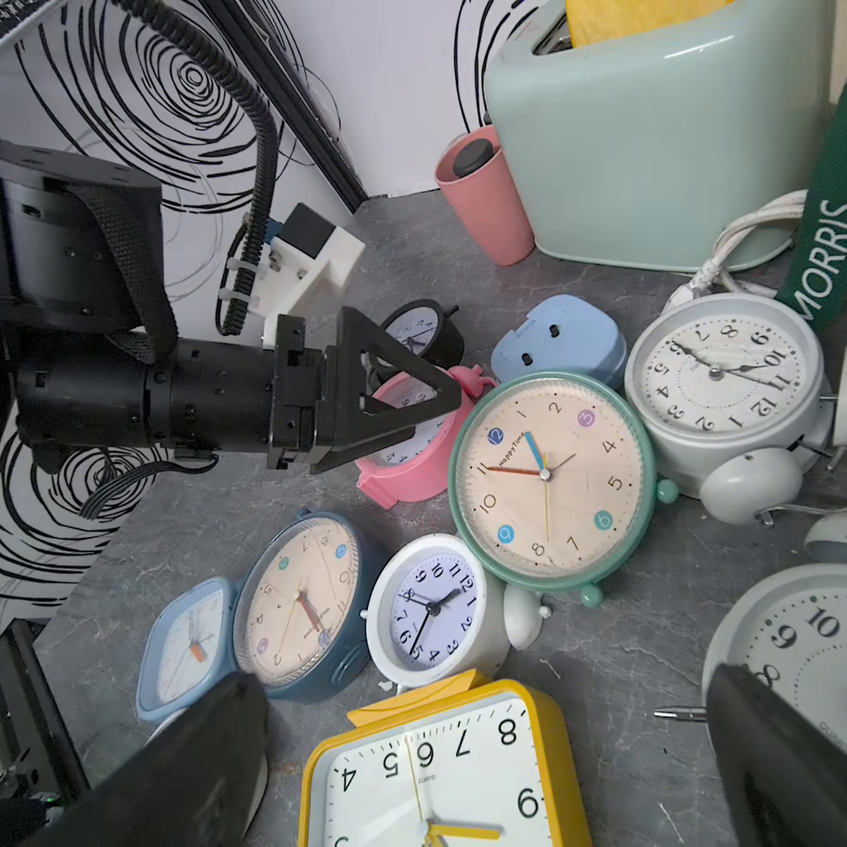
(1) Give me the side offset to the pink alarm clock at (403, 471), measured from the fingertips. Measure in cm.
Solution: left: 6.8 centimetres
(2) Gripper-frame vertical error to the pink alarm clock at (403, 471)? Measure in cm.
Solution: down: 11.3 centimetres
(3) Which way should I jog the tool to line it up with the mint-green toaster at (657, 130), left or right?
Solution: right
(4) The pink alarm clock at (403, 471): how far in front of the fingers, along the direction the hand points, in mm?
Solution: 257 millimetres
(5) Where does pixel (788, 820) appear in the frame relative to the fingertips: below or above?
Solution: below
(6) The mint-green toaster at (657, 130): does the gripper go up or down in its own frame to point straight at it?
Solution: up
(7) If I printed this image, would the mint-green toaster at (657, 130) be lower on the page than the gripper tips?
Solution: no
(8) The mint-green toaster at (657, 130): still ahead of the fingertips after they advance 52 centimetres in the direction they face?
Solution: no
